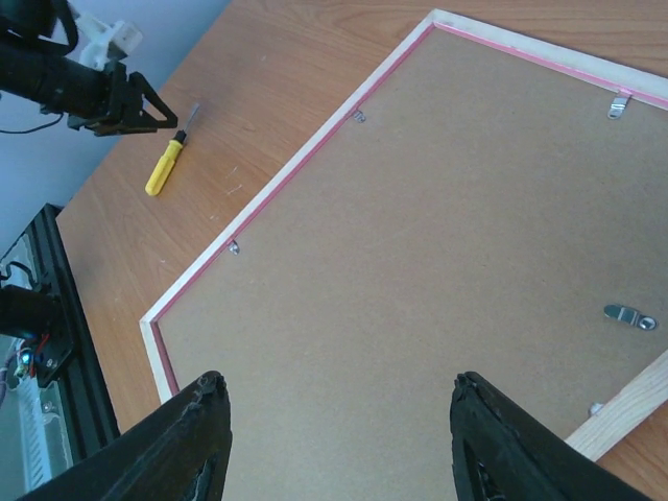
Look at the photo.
Increasing the gripper's distance from the metal clip @ x=620, y=101 requires a lateral move to the left.
the on-screen vertical direction for getting the metal clip @ x=620, y=101 to the brown backing board @ x=462, y=232 is down
To bring the brown backing board @ x=462, y=232 to the horizontal middle of the image, push it to the left.
